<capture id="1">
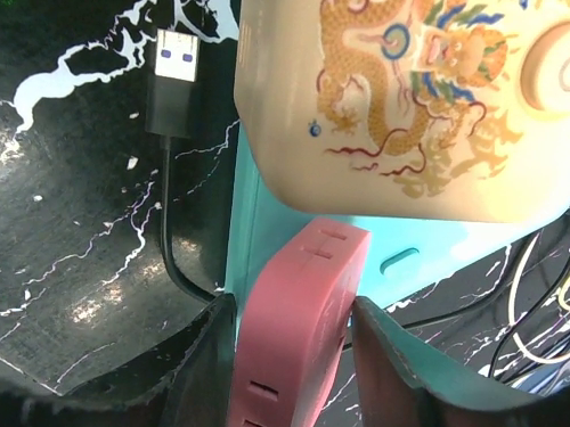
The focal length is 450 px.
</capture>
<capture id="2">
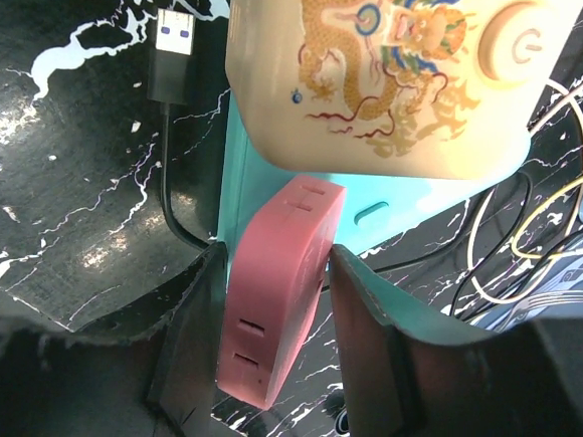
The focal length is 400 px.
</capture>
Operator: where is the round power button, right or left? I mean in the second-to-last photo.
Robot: Right.
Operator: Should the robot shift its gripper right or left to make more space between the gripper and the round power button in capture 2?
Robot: Left.
